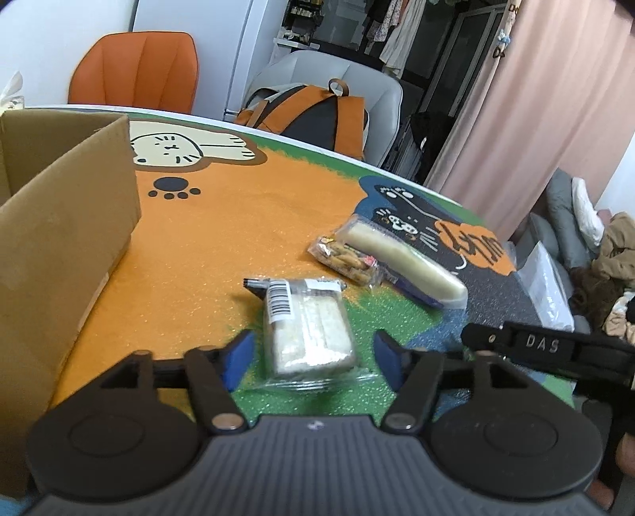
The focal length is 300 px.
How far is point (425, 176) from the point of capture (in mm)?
1606

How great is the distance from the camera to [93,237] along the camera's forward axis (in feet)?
0.407

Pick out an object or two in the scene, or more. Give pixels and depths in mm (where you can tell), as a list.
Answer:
- cardboard box [60,238]: 95 mm
- clear-wrapped sandwich [306,330]

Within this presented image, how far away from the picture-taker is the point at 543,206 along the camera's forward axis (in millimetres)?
1580

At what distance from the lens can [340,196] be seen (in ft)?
1.157

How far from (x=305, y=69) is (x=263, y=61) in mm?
434

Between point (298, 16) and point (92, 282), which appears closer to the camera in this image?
point (92, 282)

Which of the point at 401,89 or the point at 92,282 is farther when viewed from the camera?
the point at 401,89

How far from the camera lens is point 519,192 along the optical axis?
1.499 metres

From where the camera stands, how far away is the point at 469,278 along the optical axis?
30.8 centimetres

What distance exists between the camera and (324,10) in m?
2.202

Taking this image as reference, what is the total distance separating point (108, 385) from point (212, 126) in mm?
450

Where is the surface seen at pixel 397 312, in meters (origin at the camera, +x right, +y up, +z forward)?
(0.067, -0.038, 0.233)

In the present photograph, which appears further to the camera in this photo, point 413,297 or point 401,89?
point 401,89

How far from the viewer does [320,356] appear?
13.7cm

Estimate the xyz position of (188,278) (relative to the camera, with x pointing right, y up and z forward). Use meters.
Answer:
(-0.089, -0.010, 0.195)

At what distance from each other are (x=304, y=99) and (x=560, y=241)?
1773mm

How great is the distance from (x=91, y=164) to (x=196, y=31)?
105.7cm
